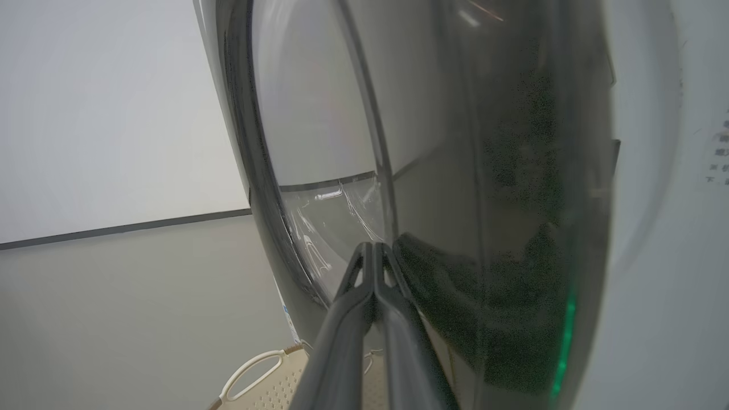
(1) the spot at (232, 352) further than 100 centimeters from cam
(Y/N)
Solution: N
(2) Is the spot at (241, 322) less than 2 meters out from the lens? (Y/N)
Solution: Y
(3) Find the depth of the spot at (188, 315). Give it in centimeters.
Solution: It's about 73.3 centimeters away.
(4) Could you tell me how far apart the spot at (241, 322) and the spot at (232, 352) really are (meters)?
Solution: Somewhere around 0.095 meters.
